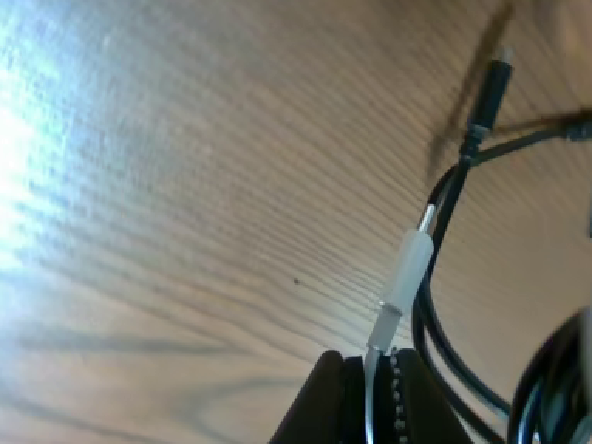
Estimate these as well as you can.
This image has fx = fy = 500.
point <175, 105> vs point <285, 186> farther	Point <285, 186>.
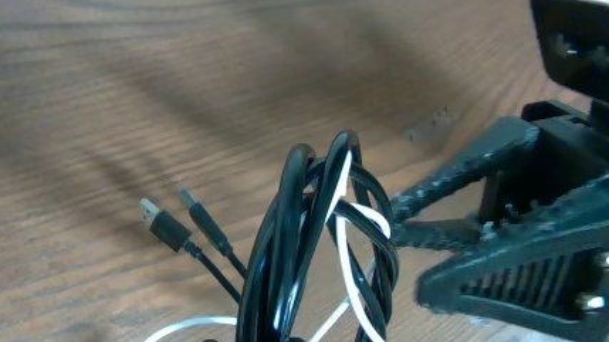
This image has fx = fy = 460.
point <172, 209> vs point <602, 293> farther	Point <172, 209>.
